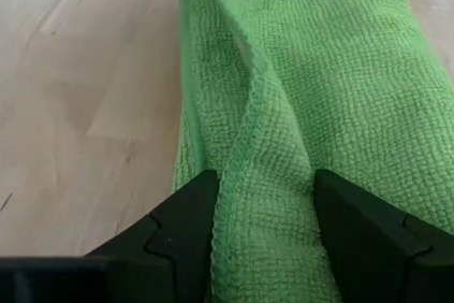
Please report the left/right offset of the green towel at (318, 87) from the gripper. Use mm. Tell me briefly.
My estimate is 17mm to the right.
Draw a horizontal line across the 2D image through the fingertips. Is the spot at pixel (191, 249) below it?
Yes.
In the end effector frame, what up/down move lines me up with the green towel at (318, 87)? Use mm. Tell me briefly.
A correction of 25mm up.
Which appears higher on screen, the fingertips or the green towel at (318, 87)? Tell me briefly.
The green towel at (318, 87) is higher in the image.
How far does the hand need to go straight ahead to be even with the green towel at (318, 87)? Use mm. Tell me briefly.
Looks like 21mm.
